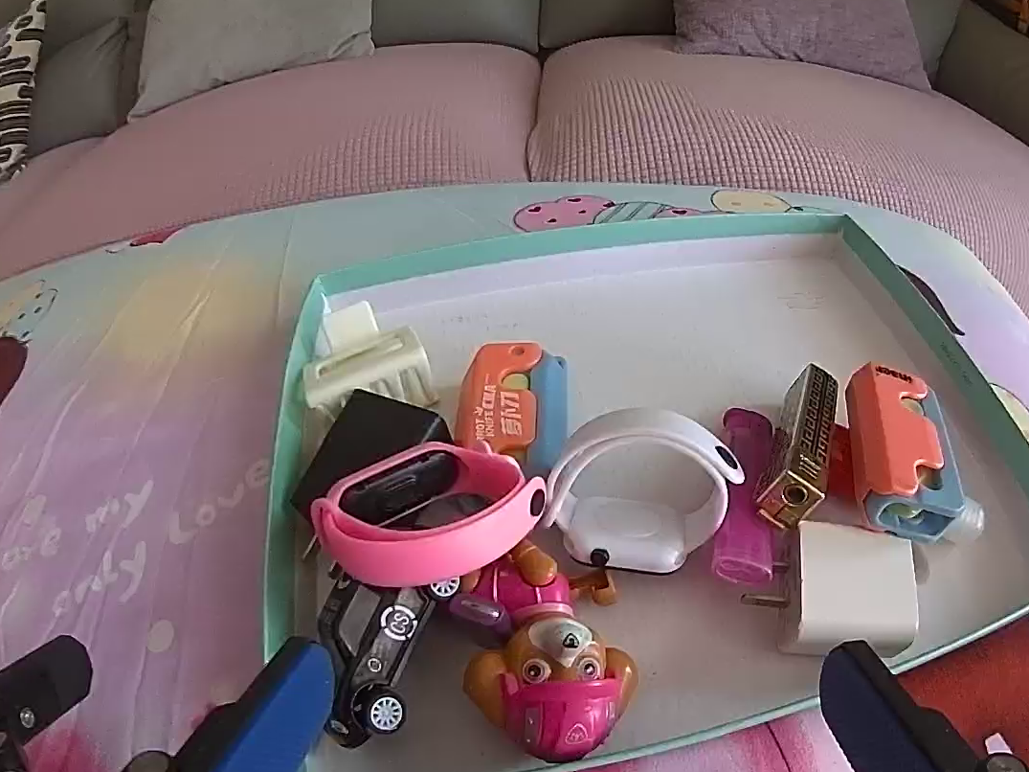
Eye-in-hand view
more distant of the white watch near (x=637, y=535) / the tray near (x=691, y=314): The tray.
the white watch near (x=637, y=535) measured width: 0.055 meters.
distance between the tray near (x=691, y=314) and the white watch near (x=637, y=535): 0.137 meters.
